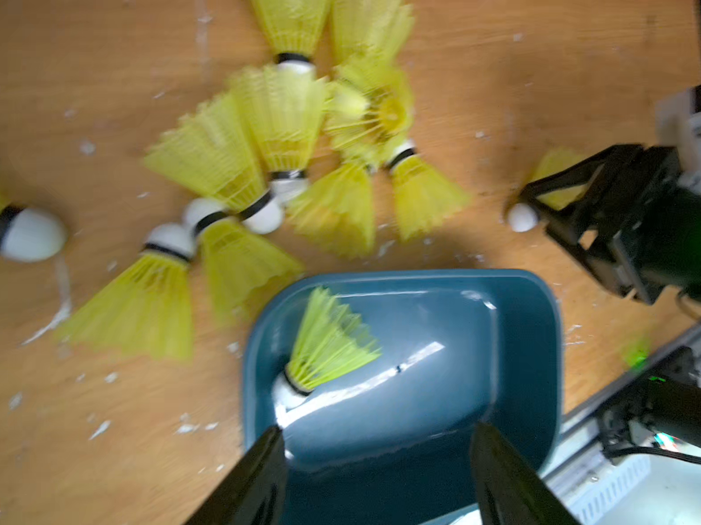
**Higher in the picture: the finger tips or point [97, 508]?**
the finger tips

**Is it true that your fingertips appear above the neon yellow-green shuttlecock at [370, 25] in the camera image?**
no

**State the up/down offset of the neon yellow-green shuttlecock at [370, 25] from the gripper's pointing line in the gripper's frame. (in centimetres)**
13.7 centimeters up

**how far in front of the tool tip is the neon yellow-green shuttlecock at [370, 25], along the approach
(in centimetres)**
20.3 centimeters

